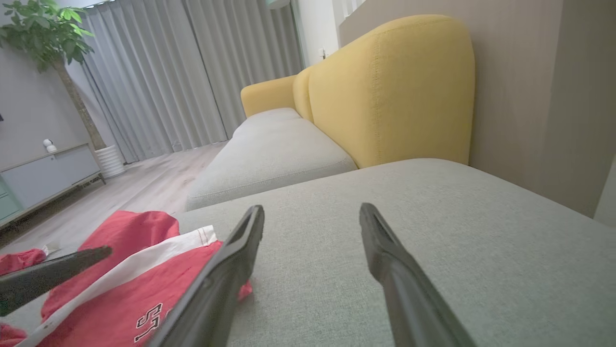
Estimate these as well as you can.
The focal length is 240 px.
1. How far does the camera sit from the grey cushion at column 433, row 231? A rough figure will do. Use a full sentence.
The depth at the grey cushion at column 433, row 231 is 0.3 m.
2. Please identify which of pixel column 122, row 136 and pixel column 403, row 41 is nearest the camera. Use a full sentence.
Between pixel column 122, row 136 and pixel column 403, row 41, the one closer to the camera is pixel column 403, row 41.
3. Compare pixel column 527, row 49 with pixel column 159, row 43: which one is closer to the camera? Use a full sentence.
Of pixel column 527, row 49 and pixel column 159, row 43, the shallower in depth is pixel column 527, row 49.
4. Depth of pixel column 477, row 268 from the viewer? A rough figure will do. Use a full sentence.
Seen from the camera, pixel column 477, row 268 lies at a depth of 0.2 m.
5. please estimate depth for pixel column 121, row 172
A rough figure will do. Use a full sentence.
Pixel column 121, row 172 lies at roughly 3.0 m from the camera.
